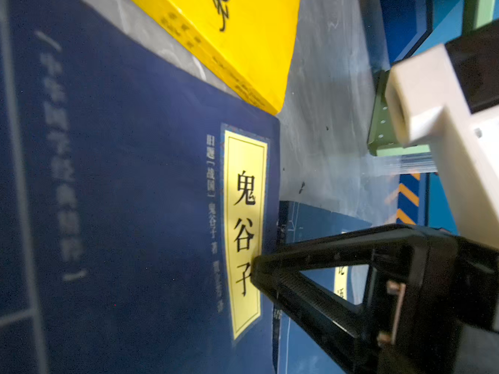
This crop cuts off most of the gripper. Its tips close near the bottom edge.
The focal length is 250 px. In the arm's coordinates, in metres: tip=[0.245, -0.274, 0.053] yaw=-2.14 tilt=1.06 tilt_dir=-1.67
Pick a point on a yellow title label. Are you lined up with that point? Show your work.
Yellow title label: at (246, 151)
Spot straight below the gripper: (200, 336)
Error right in the picture ≈ 0.031 m
Error up in the picture ≈ 0.082 m
Picture right, in the arm's axes = (cos(yaw), sin(yaw)) = (cos(-2.14), sin(-2.14)) = (-0.539, -0.842)
Picture up, in the arm's axes = (-sin(yaw), cos(yaw)) = (0.842, -0.539)
Move = error right · picture right + error up · picture up = 0.031 · (-0.539, -0.842) + 0.082 · (0.842, -0.539) = (0.052, -0.070) m
Target = tip + move = (0.245, -0.274) + (0.052, -0.070) = (0.297, -0.344) m
Length of the move = √(0.052² + (-0.070)²) = 0.087 m
Lined up (within 0.02 m)? 0.087 ≥ 0.02, so no
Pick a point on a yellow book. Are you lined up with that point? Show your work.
Yellow book: at (238, 33)
Spot straight below the gripper: (200, 336)
Error right in the picture ≈ 0.017 m
Error up in the picture ≈ 0.129 m
Picture right, in the arm's axes = (cos(yaw), sin(yaw)) = (cos(-2.14), sin(-2.14)) = (-0.539, -0.842)
Picture up, in the arm's axes = (-sin(yaw), cos(yaw)) = (0.842, -0.539)
Move = error right · picture right + error up · picture up = 0.017 · (-0.539, -0.842) + 0.129 · (0.842, -0.539) = (0.099, -0.084) m
Target = tip + move = (0.245, -0.274) + (0.099, -0.084) = (0.344, -0.358) m
Length of the move = √(0.099² + (-0.084)²) = 0.130 m
Lined up (within 0.02 m)? 0.130 ≥ 0.02, so no
